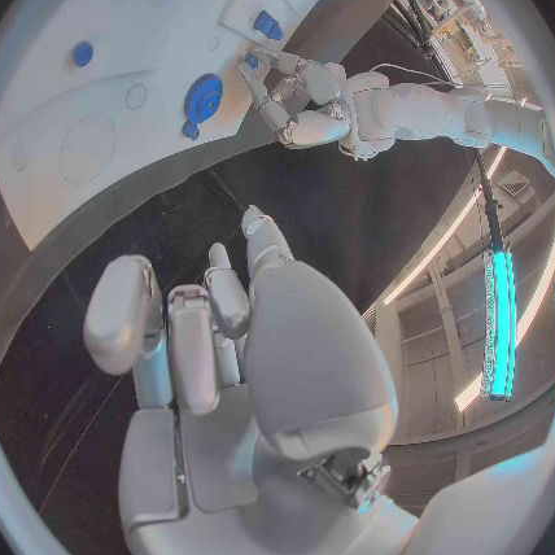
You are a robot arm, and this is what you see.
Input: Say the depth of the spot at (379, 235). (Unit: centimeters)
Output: ~85.6 centimeters
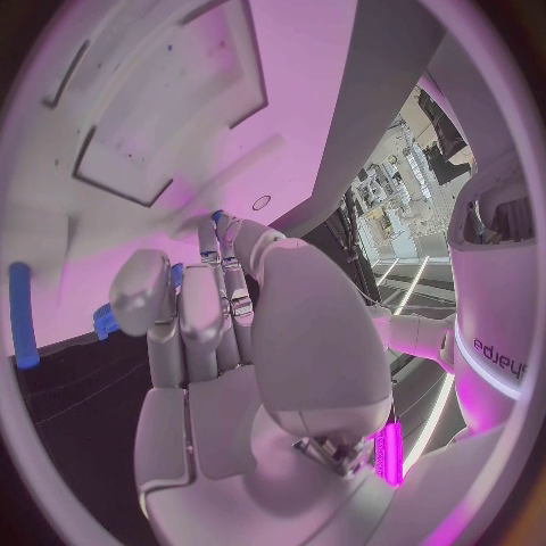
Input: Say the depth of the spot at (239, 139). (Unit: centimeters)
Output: ~7.6 centimeters
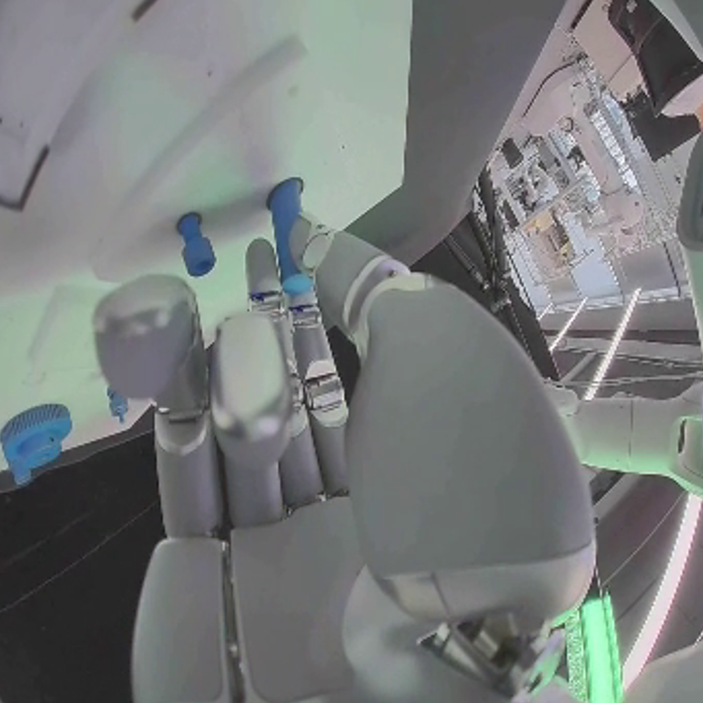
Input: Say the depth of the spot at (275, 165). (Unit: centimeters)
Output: ~11.5 centimeters
